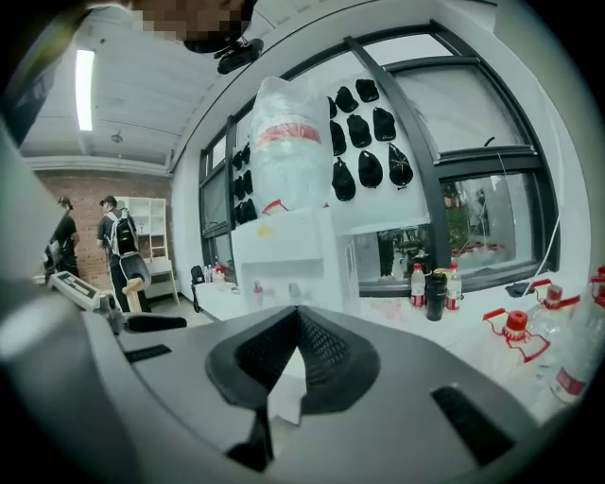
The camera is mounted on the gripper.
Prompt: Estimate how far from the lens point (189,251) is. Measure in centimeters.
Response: Its depth is about 176.8 centimeters.

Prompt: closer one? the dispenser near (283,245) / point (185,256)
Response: The dispenser near (283,245) is closest.

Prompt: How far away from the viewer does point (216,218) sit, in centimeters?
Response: Maybe 167.5 centimeters.

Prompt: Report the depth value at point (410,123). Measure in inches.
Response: 21.5 inches, roughly.

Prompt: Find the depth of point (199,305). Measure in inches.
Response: It's 62.0 inches away.

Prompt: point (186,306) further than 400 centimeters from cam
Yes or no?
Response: No

